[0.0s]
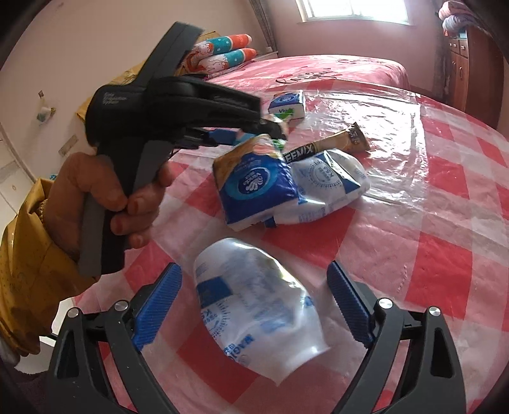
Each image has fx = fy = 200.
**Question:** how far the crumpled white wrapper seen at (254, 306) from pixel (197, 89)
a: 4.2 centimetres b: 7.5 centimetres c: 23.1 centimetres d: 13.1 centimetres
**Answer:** d

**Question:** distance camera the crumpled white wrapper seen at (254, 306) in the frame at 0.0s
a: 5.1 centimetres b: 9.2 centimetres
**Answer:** b

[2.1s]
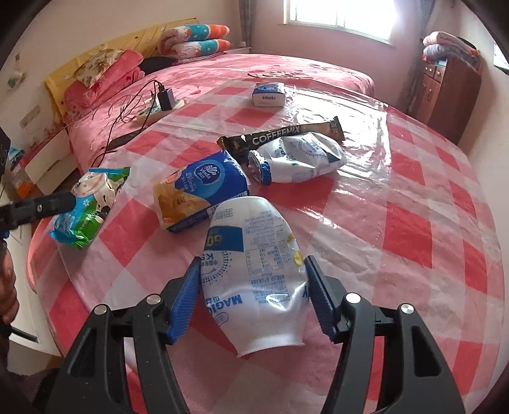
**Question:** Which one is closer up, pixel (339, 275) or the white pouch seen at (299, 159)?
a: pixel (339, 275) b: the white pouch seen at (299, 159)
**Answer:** a

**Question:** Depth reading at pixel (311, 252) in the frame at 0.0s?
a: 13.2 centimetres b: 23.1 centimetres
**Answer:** a

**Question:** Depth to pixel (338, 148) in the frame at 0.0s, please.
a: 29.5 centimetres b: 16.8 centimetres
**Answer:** b

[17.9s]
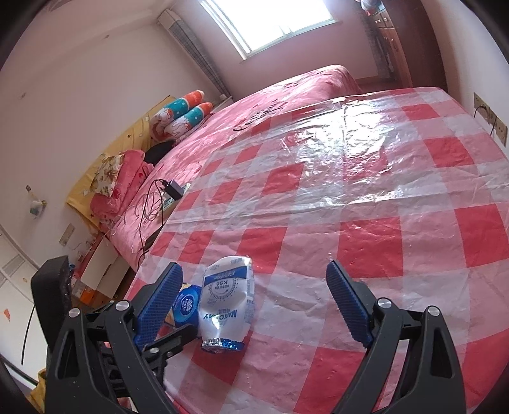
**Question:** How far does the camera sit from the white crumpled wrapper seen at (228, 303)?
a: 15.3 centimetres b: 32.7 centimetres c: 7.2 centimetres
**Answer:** a

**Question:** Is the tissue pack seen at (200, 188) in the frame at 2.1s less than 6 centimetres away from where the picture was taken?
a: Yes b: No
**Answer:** b

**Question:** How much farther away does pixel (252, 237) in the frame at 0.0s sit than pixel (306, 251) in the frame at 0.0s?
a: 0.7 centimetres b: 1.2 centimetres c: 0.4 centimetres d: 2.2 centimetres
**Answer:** d

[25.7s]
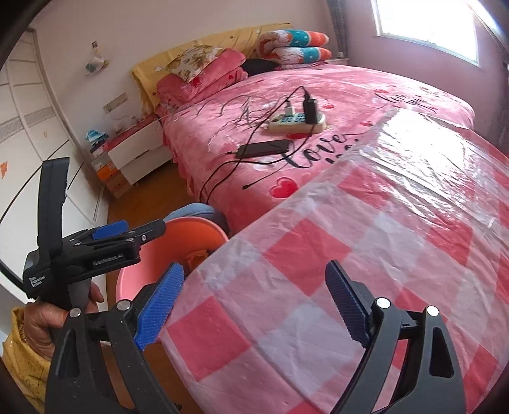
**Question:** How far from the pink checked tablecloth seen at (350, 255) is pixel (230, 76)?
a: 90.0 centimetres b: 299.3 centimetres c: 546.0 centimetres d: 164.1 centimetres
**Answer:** d

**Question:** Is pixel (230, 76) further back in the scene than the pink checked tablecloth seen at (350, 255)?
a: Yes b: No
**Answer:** a

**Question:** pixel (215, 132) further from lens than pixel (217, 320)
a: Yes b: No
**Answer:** a

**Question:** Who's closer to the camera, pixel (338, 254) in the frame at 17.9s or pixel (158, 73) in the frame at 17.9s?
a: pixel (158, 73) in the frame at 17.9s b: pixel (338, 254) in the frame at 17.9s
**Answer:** b

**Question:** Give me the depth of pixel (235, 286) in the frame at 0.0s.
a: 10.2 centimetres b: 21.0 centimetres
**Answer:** a

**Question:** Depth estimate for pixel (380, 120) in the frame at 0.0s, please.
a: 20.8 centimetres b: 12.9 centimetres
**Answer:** a

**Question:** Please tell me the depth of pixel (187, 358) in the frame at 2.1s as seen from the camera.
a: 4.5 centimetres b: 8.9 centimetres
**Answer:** b

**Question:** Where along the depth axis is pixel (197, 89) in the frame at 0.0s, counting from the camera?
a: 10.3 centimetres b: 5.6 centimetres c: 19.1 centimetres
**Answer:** a

